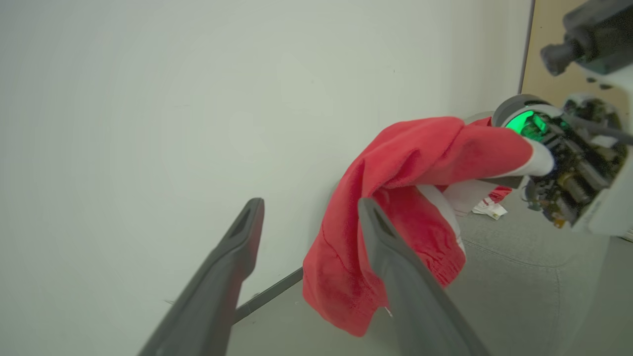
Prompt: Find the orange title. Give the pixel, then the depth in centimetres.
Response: Orange title not found

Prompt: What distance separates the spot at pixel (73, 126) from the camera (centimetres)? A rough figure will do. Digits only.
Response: 37

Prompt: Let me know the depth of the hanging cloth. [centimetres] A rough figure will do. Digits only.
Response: 12

